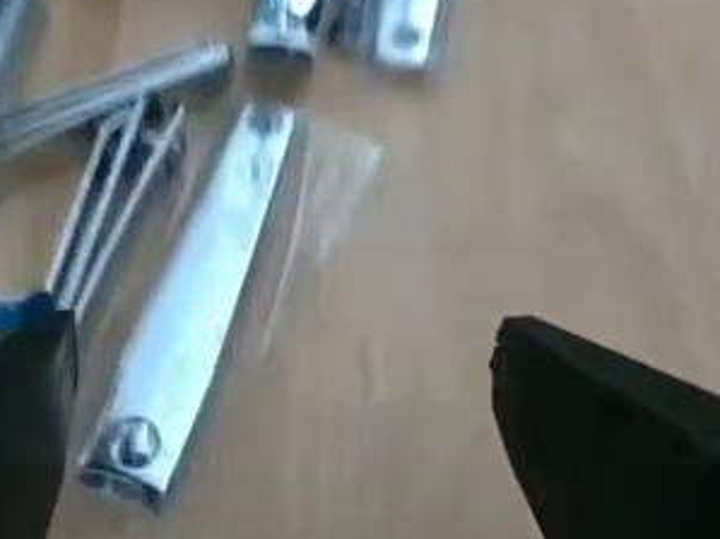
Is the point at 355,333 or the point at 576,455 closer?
the point at 576,455

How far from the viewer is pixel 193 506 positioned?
0.425 ft

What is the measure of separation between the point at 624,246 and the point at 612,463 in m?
0.08

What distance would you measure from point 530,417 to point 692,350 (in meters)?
0.07

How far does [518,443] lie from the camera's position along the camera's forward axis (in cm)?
10.5

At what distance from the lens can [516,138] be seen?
0.557 ft

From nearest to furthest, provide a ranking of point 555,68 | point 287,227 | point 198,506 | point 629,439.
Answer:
point 629,439
point 198,506
point 287,227
point 555,68

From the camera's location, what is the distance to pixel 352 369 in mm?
144

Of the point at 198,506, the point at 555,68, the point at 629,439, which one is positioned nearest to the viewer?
the point at 629,439

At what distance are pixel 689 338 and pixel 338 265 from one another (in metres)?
0.07

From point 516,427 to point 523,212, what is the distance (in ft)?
0.22

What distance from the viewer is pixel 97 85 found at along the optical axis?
0.15 meters

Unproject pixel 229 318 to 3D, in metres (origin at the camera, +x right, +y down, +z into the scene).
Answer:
(-0.023, 0.009, 0.137)

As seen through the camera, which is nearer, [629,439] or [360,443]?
[629,439]

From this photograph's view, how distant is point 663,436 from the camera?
0.260 feet

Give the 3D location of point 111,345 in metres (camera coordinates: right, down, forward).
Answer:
(-0.045, 0.014, 0.137)

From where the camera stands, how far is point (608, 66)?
0.18 meters

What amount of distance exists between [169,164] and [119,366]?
0.04 m

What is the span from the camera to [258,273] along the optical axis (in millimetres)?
148

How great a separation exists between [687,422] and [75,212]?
103 mm

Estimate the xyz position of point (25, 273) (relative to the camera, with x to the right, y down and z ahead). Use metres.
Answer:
(-0.062, 0.001, 0.138)

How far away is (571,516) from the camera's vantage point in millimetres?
94
